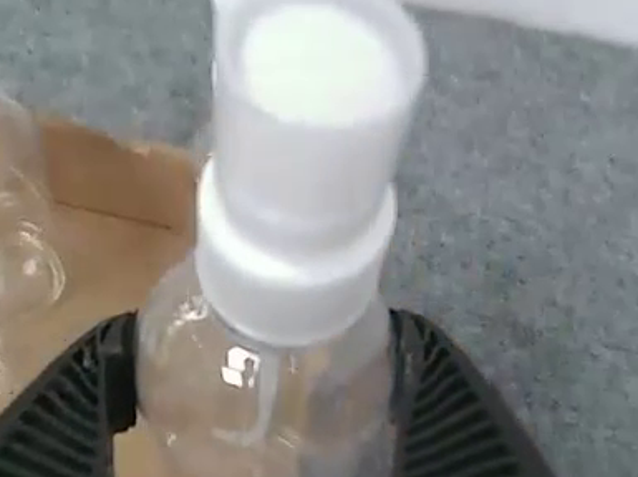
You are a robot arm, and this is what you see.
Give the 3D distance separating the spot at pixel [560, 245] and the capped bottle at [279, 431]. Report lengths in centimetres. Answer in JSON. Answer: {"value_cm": 25.2}
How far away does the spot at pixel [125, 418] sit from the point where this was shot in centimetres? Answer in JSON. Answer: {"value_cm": 12.3}
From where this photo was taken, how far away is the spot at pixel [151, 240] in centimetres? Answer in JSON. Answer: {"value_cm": 29.9}
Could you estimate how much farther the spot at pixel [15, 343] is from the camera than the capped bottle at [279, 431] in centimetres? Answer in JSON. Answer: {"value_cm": 15.1}
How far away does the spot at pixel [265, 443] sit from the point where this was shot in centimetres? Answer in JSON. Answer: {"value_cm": 12.2}
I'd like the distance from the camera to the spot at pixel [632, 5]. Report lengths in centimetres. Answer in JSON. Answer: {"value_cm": 42.0}
